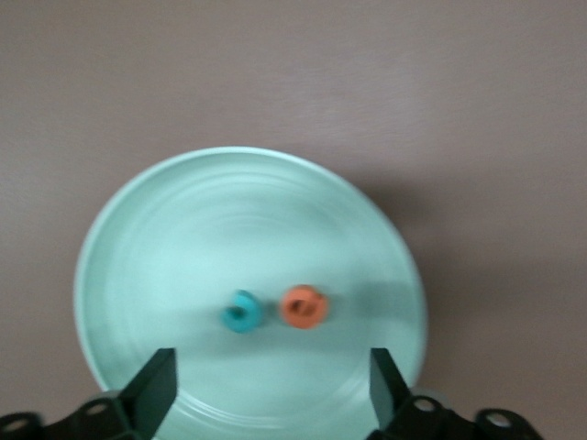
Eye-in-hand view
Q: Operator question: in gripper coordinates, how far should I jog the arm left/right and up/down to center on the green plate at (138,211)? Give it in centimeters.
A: 8.0 left, 6.6 up
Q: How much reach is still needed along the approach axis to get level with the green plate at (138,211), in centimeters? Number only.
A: 4.4
